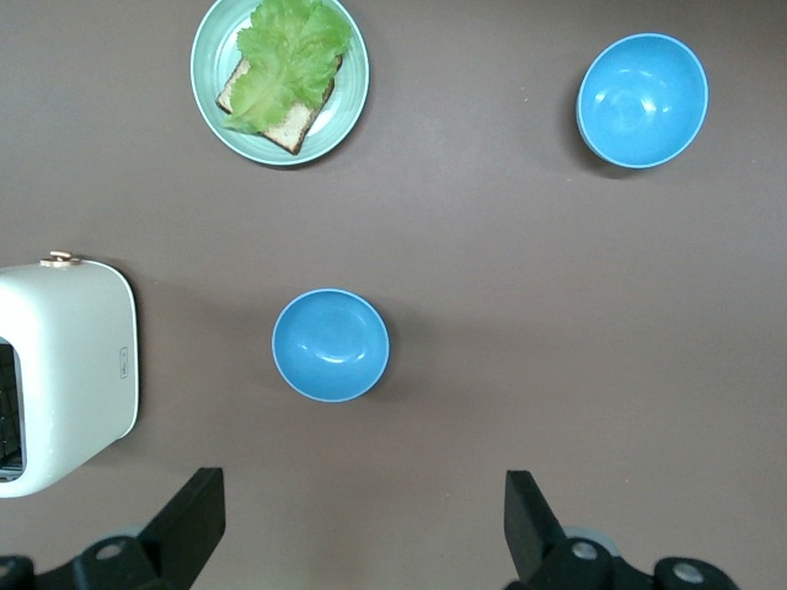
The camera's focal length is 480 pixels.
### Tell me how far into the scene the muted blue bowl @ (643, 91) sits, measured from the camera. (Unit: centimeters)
Roughly 52.6 cm.

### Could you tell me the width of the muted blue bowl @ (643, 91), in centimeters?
Roughly 13.1 cm.

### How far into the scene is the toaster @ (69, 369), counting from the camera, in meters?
Roughly 0.479 m.

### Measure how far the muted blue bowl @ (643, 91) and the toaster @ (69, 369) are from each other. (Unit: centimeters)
Roughly 68.0 cm.

